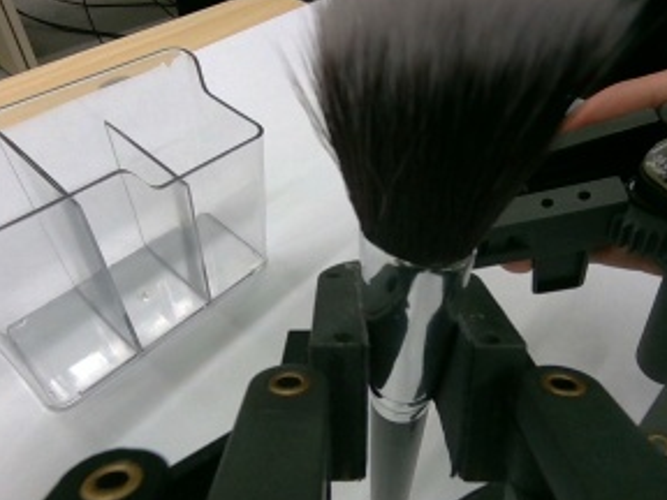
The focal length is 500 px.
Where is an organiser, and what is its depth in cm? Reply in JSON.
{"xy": [72, 207], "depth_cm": 16.5}
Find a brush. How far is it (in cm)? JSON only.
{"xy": [450, 72], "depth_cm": 5.4}
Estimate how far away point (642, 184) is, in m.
0.143
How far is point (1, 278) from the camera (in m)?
0.160
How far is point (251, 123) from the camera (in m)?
0.222
